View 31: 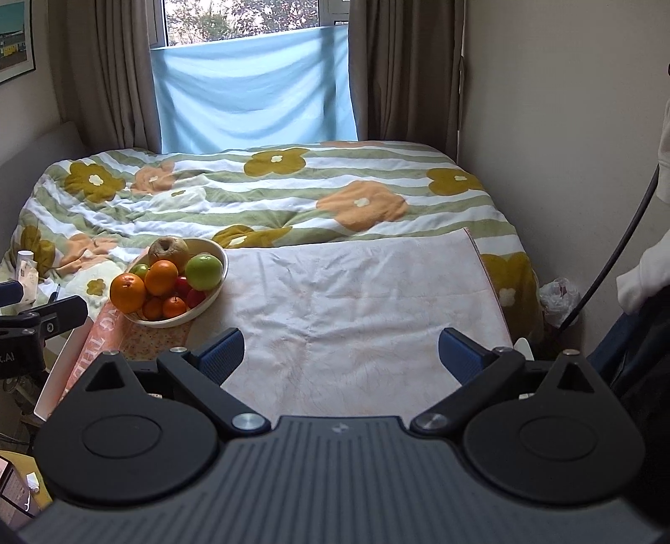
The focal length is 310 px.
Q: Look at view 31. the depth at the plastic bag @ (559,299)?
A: 75.2 centimetres
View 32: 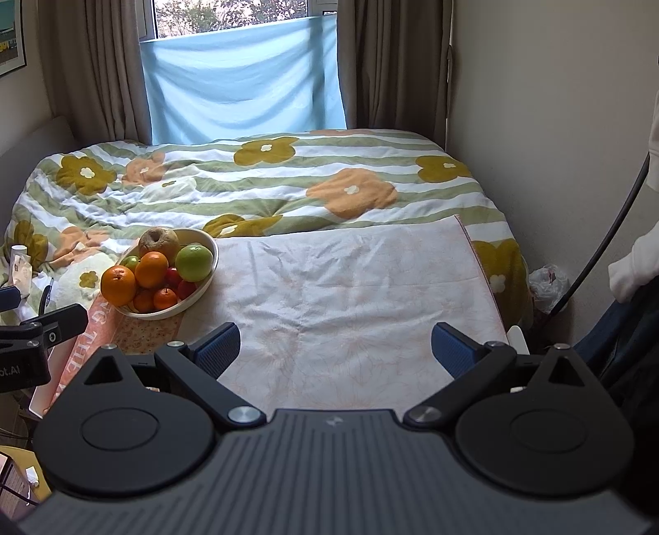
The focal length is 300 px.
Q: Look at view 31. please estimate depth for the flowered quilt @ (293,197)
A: 104.4 centimetres
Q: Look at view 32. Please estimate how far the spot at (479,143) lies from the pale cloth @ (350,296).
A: 110.4 centimetres
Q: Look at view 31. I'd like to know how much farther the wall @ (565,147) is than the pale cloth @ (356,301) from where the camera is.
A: 27.2 centimetres
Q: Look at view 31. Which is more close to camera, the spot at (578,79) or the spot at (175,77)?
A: the spot at (578,79)
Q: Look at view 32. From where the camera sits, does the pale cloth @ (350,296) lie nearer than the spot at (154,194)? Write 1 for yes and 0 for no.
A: 1
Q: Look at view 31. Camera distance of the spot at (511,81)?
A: 90.8 centimetres
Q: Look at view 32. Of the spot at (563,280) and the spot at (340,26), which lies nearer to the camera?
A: the spot at (563,280)
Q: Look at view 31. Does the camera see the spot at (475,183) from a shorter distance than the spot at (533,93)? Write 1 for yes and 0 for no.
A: 0
